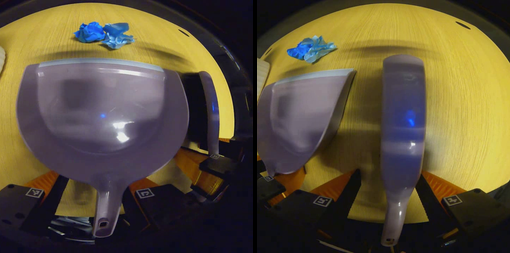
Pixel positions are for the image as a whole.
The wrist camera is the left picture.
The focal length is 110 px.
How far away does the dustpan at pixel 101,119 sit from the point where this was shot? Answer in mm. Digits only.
145
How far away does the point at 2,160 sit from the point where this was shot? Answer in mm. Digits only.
101
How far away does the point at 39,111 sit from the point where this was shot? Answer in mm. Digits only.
116
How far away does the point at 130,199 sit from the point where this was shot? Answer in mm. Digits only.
82
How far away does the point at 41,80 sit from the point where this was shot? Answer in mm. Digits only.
113
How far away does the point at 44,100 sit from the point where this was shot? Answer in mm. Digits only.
119
